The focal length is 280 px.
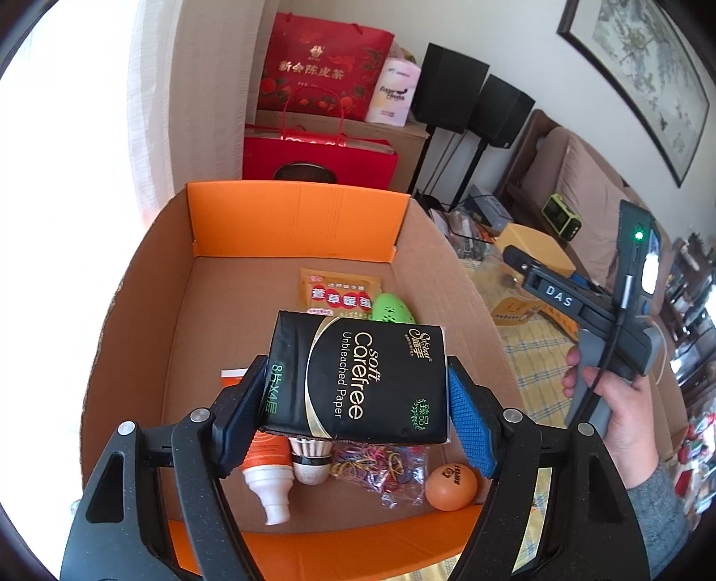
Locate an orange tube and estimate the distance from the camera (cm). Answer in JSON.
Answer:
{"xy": [269, 469], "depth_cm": 14.2}

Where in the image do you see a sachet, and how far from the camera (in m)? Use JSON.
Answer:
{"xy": [340, 292], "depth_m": 0.284}

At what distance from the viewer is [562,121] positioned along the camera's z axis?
2.420 ft

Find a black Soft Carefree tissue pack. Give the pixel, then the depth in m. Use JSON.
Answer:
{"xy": [358, 375], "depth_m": 0.099}

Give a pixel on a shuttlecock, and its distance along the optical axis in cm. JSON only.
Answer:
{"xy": [311, 460], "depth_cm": 15.7}

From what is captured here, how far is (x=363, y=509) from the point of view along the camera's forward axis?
159 mm

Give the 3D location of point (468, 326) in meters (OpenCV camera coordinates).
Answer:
(0.089, 0.029, 0.204)

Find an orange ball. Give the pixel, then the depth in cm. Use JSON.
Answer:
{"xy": [449, 486], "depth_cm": 14.6}

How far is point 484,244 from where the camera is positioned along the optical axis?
69.3cm

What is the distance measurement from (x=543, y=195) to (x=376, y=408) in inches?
41.78

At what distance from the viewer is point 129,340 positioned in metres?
0.14

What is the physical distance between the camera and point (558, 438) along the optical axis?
0.06 metres

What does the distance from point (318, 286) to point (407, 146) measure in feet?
1.42

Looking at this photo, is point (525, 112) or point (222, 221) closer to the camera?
point (222, 221)

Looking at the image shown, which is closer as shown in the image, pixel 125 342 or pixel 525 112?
pixel 125 342

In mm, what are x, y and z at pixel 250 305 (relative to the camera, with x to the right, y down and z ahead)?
(-102, 16, 256)

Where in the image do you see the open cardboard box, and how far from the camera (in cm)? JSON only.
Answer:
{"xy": [295, 218], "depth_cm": 27.3}

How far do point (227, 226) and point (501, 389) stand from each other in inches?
11.27

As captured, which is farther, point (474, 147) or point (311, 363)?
point (474, 147)

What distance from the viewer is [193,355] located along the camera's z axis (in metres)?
0.21

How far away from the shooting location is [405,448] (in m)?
0.18

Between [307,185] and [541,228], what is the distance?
772 millimetres

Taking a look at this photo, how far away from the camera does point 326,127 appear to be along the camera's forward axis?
0.48 m
